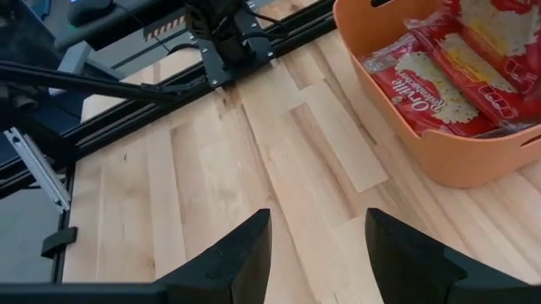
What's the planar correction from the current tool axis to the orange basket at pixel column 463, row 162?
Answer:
The gripper should go 5.5 inches right and 1.3 inches down.
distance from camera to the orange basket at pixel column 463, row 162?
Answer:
Maybe 10.5 inches.
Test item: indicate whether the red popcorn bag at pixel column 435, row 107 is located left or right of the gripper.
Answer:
From what I can see, right.
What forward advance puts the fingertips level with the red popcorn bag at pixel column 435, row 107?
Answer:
I'd say 8.9 inches.
